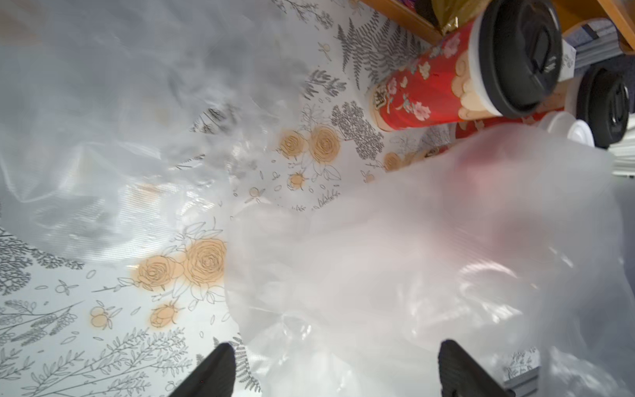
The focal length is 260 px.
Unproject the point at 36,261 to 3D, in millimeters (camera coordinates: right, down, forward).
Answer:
(-211, 45, 211)

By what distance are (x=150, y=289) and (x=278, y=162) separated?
16.2cm

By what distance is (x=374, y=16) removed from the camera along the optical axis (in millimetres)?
338

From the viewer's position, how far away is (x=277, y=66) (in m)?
0.286

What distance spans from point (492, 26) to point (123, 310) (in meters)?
0.357

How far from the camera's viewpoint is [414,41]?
0.368 m

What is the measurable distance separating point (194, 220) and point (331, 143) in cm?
16.8

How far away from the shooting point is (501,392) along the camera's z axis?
2.59 inches

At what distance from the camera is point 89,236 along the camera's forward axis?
22.4 centimetres

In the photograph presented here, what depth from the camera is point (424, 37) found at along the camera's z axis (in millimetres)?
360

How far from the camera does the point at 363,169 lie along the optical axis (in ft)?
1.115

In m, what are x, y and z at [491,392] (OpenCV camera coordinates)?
(0.046, 0.048, 0.065)

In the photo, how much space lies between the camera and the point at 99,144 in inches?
8.86

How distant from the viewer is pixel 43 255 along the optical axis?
21.3 centimetres

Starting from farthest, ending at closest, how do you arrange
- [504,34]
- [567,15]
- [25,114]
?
[567,15] > [25,114] > [504,34]

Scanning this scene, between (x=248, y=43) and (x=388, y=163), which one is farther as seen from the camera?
(x=388, y=163)

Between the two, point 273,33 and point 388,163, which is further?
point 388,163

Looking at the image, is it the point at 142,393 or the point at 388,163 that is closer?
the point at 142,393

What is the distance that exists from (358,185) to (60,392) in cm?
32.6

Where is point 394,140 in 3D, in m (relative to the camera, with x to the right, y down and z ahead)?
(0.108, -0.075, 0.360)

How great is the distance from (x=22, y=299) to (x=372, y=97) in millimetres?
360

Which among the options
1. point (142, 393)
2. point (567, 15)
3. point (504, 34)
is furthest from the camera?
point (567, 15)

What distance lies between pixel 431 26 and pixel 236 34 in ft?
0.812
